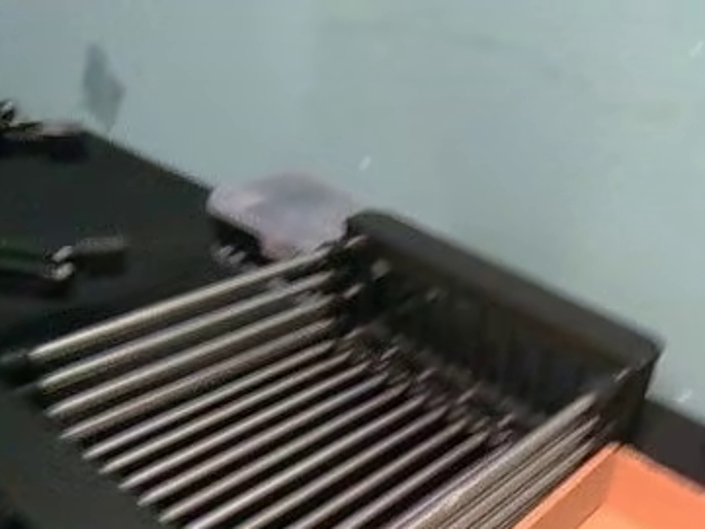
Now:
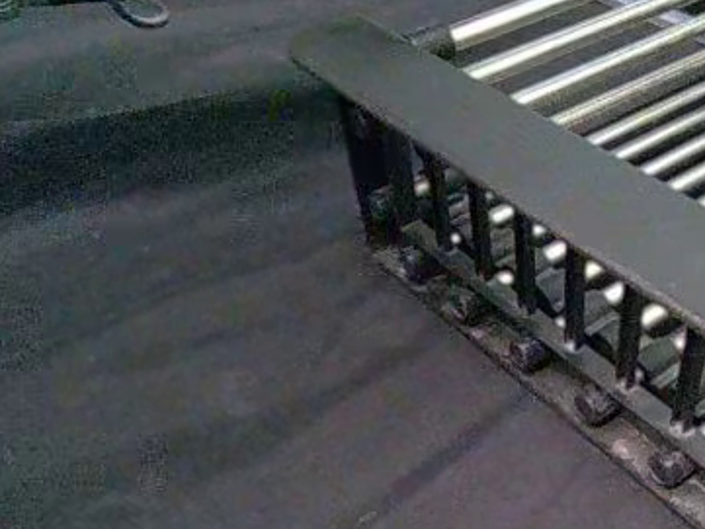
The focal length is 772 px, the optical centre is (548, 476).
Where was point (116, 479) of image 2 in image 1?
out of view
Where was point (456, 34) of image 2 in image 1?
[38, 352]
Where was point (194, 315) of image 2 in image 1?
out of view
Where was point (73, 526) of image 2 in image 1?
out of view
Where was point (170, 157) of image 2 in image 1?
out of view
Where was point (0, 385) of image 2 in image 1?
out of view
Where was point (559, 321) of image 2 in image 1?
out of view
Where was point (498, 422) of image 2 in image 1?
out of view
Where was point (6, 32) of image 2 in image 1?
out of view
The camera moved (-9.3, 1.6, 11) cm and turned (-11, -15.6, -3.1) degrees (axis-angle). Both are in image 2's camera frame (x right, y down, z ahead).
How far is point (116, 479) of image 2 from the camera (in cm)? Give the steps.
In image 1: out of view, so can't triangulate
Estimated depth ≈ 24.0 cm
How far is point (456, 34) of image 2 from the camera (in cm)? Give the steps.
In image 1: (38, 352)
Lens distortion: small
Corrected for the turn = (38, 352) rotated by (11, 15.6, 3.1) degrees = (293, 198)
Parallax in y = 198 - 34 = 164 px
Pixels from centre = 198 - 476 = -278 px
Depth = (focal length × move down - pixels from centre × move ahead) / parallax = (772 × 1.6 - (-278) × 11) / 164 = (1235.2 - (-3058)) / 164 = 4293.2 / 164 = 26.2 cm
